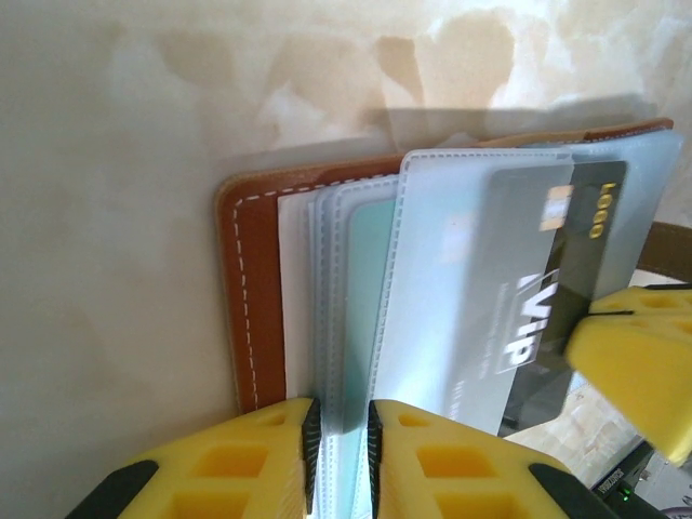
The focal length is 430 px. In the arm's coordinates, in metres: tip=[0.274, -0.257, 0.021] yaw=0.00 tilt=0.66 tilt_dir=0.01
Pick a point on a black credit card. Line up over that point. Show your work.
Black credit card: at (588, 249)
Where the gripper would land: (342, 418)
Error right in the picture ≈ 0.079 m
Error up in the picture ≈ 0.023 m
Picture right, in the arm's axes = (cos(yaw), sin(yaw)) = (cos(0.00), sin(0.00)) = (1.000, 0.000)
Picture up, in the arm's axes = (-sin(yaw), cos(yaw)) = (0.000, 1.000)
Move = error right × picture right + error up × picture up = 0.079 × (1.000, 0.000) + 0.023 × (0.000, 1.000) = (0.079, 0.023) m
New position = tip + move = (0.274, -0.257) + (0.079, 0.023) = (0.353, -0.234) m
Length of the move = √(0.079² + 0.023²) = 0.082 m
Lined up before the move (within 0.02 m)? 0.082 ≥ 0.02, so no
